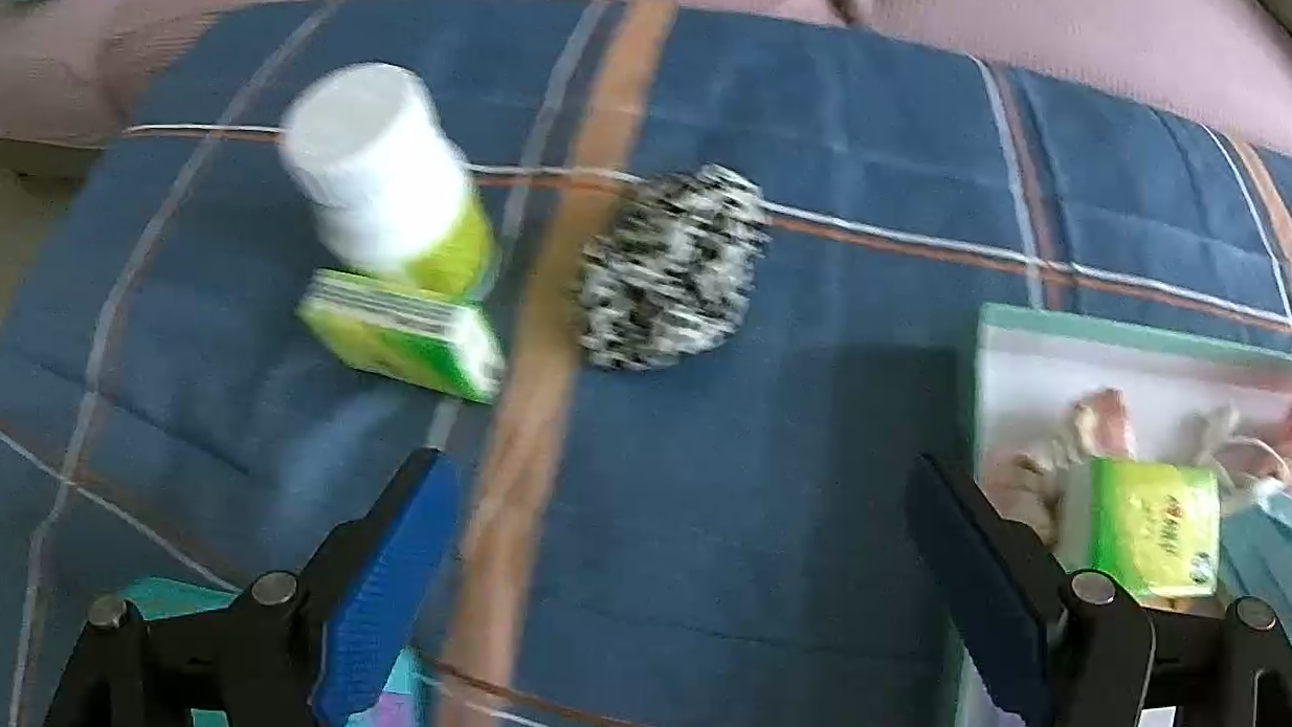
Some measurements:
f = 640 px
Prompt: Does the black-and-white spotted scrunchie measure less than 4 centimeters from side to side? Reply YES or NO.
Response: NO

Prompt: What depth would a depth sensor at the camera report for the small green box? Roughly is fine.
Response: approximately 19 centimeters

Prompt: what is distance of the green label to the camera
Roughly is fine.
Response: approximately 22 centimeters

